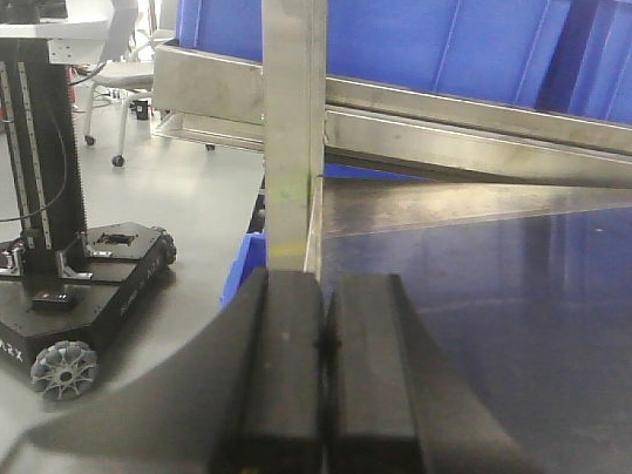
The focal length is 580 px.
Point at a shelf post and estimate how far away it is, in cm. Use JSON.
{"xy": [294, 95], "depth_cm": 58.6}
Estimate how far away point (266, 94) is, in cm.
58.5
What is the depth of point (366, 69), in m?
0.679
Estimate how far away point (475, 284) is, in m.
0.398
